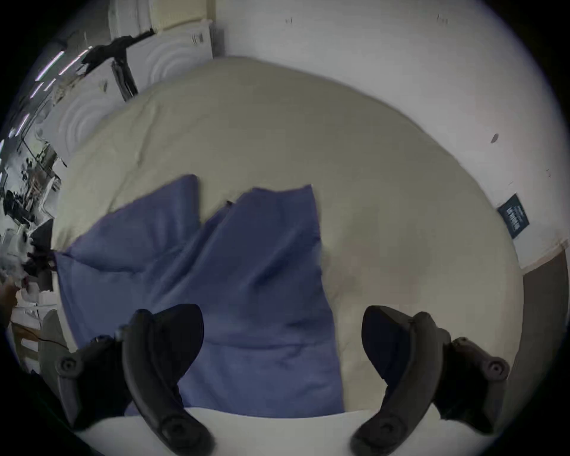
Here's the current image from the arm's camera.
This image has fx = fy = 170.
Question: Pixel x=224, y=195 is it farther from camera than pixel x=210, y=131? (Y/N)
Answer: N.

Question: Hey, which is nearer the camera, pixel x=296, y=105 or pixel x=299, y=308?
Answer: Pixel x=299, y=308.

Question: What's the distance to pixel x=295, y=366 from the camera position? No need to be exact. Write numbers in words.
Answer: Five inches.

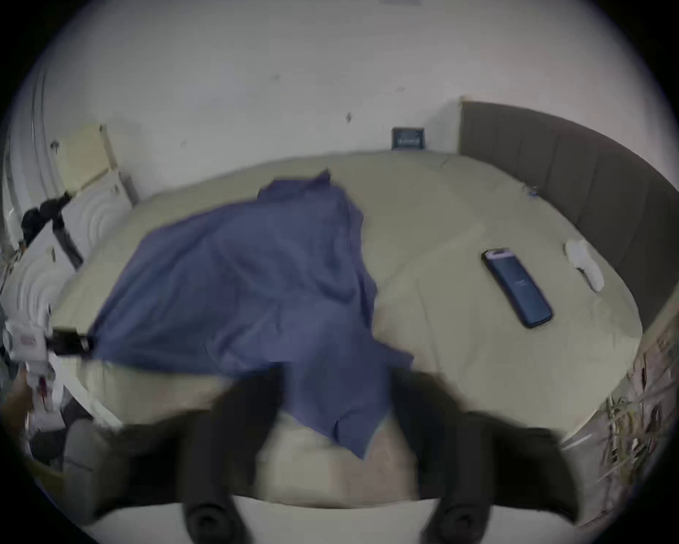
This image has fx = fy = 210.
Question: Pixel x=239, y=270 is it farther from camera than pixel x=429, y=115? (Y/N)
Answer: N.

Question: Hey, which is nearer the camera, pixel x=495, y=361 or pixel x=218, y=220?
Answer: Pixel x=495, y=361.

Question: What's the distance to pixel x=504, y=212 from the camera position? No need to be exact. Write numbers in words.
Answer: Fifteen inches.

